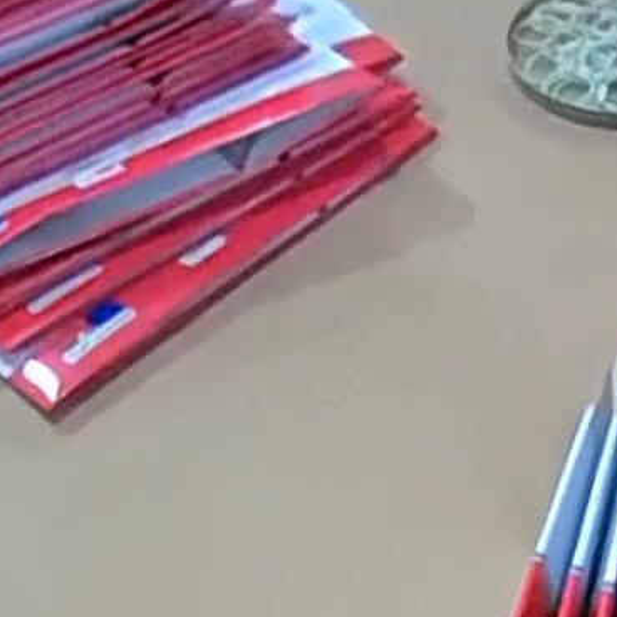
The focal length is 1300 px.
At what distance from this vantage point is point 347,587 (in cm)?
67.8

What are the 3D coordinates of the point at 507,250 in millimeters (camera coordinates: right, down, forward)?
(124, -36, 826)

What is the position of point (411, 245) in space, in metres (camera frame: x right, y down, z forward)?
(0.064, -0.039, 0.819)

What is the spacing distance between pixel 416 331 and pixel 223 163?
6.67 inches

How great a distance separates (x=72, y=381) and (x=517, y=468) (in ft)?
0.87

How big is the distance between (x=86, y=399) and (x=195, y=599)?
15.1 centimetres

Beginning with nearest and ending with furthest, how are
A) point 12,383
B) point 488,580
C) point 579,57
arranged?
point 488,580 < point 12,383 < point 579,57

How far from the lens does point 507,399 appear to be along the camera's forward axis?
757mm

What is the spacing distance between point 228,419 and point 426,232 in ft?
0.61

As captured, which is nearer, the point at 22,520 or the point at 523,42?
the point at 22,520

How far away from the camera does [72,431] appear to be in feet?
2.49

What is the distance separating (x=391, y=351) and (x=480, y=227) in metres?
0.11

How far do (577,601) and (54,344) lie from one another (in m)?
0.55

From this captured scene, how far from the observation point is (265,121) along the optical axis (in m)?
0.85

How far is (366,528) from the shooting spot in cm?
68.9

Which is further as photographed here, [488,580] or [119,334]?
[119,334]

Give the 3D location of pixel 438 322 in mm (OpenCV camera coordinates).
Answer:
(78, 9, 792)

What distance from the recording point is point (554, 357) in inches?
30.68

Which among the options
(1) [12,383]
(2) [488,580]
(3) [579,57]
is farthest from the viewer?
(3) [579,57]

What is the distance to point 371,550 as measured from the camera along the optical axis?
684mm

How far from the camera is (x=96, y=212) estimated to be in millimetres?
822

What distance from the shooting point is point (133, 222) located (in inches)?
32.47
